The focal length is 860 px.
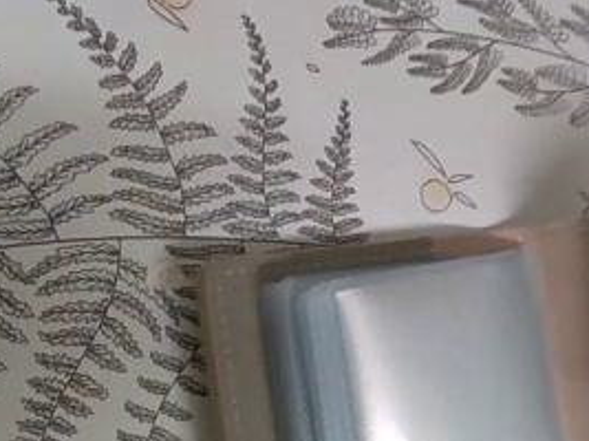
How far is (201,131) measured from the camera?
0.573 ft

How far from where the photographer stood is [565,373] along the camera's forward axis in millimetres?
191

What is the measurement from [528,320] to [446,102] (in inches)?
2.16

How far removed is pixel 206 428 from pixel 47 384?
31 mm

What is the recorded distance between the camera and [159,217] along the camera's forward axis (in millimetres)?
168

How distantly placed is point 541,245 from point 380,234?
0.041 metres

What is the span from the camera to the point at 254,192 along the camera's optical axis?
17.8 cm

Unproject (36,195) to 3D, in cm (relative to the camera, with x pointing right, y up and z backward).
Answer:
(-4.7, 0.5, -15.8)

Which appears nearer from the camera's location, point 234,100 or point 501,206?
point 234,100

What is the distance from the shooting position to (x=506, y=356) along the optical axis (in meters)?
0.186

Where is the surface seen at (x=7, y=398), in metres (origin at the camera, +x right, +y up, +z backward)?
(-0.050, -0.031, -0.149)

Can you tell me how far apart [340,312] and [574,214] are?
0.267 ft

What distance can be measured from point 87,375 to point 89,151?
0.042m

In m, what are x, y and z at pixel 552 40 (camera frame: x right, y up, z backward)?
(0.067, 0.047, -0.224)

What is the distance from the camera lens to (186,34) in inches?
6.96

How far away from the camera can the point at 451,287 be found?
182 mm

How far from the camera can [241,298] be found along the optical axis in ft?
0.564

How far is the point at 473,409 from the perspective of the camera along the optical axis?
17.9 centimetres

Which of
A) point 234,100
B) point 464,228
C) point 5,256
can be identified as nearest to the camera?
point 5,256

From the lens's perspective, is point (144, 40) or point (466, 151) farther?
point (466, 151)

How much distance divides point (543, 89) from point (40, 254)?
0.133 metres

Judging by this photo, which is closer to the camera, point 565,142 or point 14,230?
point 14,230

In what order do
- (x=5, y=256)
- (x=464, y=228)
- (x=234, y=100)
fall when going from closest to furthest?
(x=5, y=256), (x=234, y=100), (x=464, y=228)
